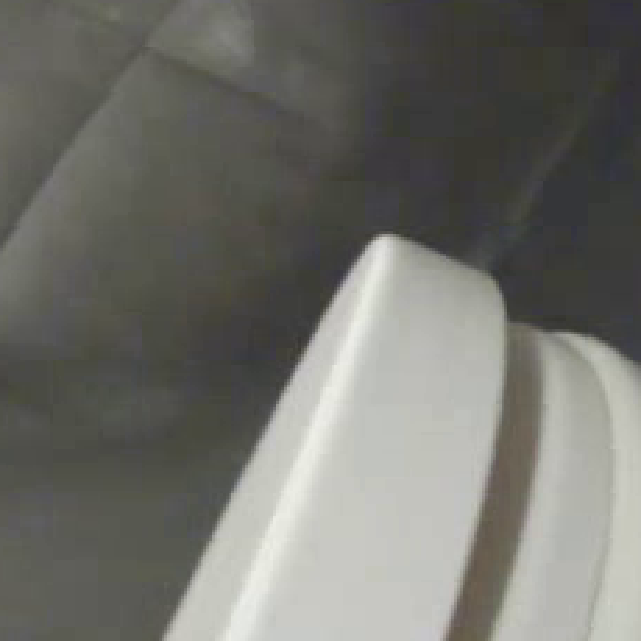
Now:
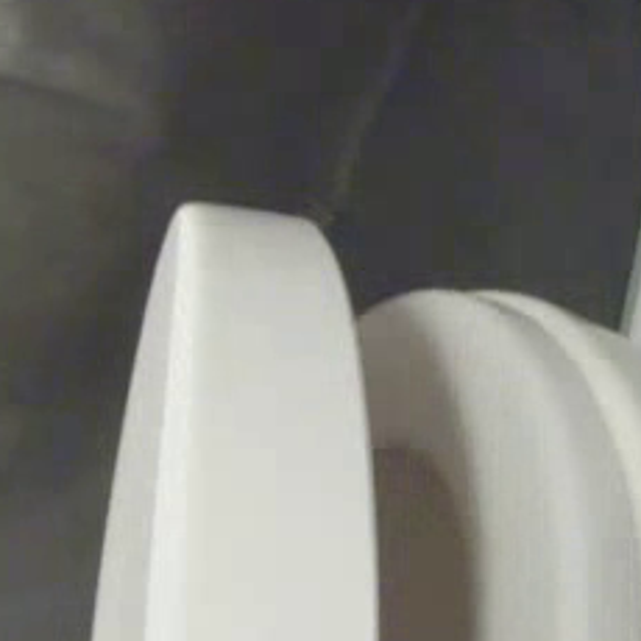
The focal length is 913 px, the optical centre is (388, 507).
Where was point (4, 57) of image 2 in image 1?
[212, 54]
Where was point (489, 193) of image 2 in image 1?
out of view
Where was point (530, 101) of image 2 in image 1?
out of view
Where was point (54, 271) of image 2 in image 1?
[226, 265]
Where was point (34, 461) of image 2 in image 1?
[168, 439]
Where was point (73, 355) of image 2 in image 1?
[228, 347]
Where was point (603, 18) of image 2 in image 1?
out of view
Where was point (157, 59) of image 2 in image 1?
[364, 79]
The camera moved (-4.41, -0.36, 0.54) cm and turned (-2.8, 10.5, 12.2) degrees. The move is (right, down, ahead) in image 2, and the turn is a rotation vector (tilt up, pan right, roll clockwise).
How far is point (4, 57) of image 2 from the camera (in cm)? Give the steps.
Match in image 1: (212, 54)
Lens distortion: too large to triangulate
Depth by eye ≈ 56.7 cm
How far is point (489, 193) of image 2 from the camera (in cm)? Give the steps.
Match in image 1: out of view, so can't triangulate
Depth by eye ≈ 72.9 cm
